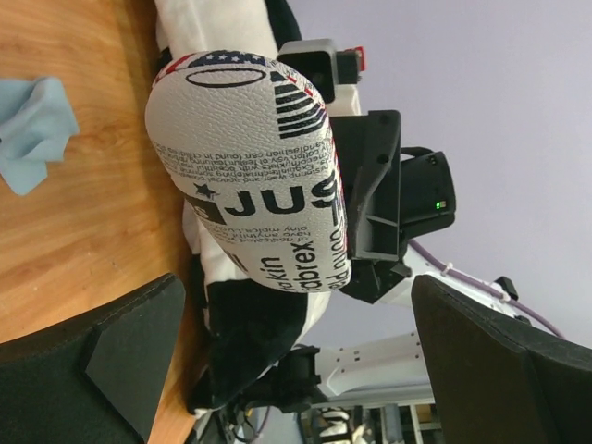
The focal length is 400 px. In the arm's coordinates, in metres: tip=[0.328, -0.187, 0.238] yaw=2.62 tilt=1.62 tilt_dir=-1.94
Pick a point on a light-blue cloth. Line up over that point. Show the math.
Light-blue cloth: pixel (21, 108)
Spot straight below the gripper: left of the image
Gap right in the image ≈ -0.046 m (as if seen from straight overhead; perspective puts the point's pixel right of the landing spot)
Gap up in the image ≈ 0.192 m
Image right, in the arm's axes = (cos(yaw), sin(yaw)) = (cos(2.62), sin(2.62)) = (-0.867, 0.498)
Image up, in the arm's axes = (-sin(yaw), cos(yaw)) = (-0.498, -0.867)
Move = gap right × image right + gap up × image up = -0.046 × (-0.867, 0.498) + 0.192 × (-0.498, -0.867) = (-0.056, -0.189) m
New position = tip + move = (0.328, -0.187) + (-0.056, -0.189) = (0.272, -0.376) m
Distance to move = √((-0.056)² + (-0.189)²) = 0.197 m
Already lined up (within 0.02 m)? 0.197 ≥ 0.02, so no
